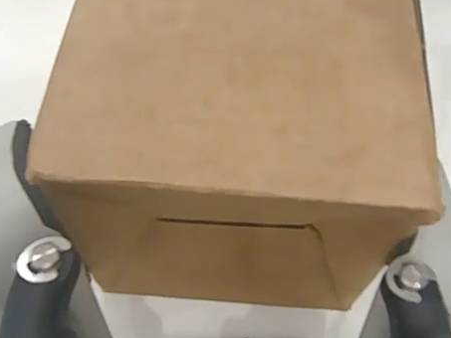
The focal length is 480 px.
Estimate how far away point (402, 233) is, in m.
0.09
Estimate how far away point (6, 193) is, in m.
0.09
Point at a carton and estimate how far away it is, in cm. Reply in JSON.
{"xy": [231, 137], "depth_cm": 9.2}
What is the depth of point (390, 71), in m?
0.10
